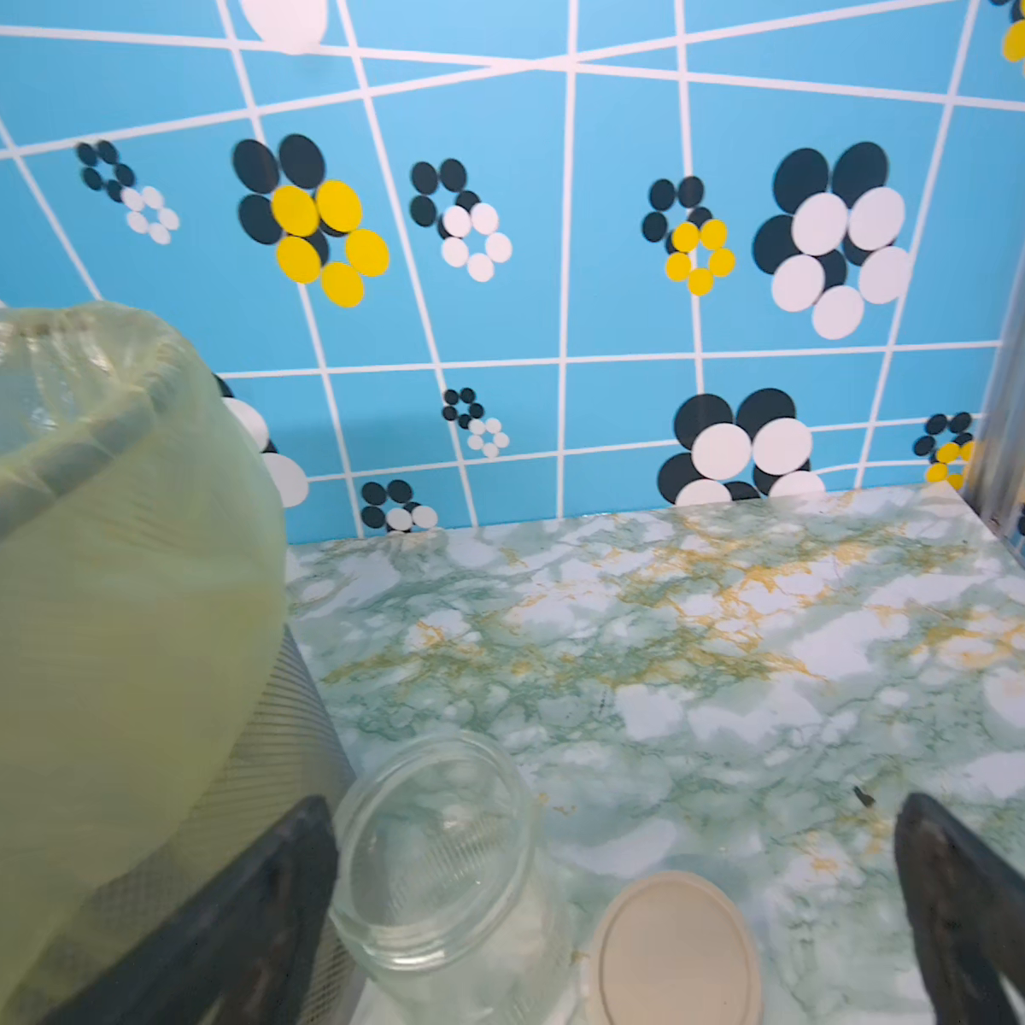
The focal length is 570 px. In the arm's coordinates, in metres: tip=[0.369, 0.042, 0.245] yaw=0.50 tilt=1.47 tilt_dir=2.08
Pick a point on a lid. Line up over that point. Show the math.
Lid: pixel (673, 949)
Going straight down, the gripper lands: below the image
Offset right in the image ~ 0.015 m
Offset up in the image ~ 0.071 m
Image right, in the arm's axes = (cos(yaw), sin(yaw)) = (cos(0.50), sin(0.50)) = (0.878, 0.479)
Image up, in the arm's axes = (-sin(yaw), cos(yaw)) = (-0.479, 0.878)
Move = offset right * image right + offset up * image up = 0.015 * (0.878, 0.479) + 0.071 * (-0.479, 0.878) = (-0.021, 0.070) m
Target = tip + move = (0.369, 0.042) + (-0.021, 0.070) = (0.348, 0.112) m
Distance to move = sqrt((-0.021)**2 + 0.070**2) = 0.073 m
Already lined up (within 0.02 m)? 0.073 >= 0.02, so no
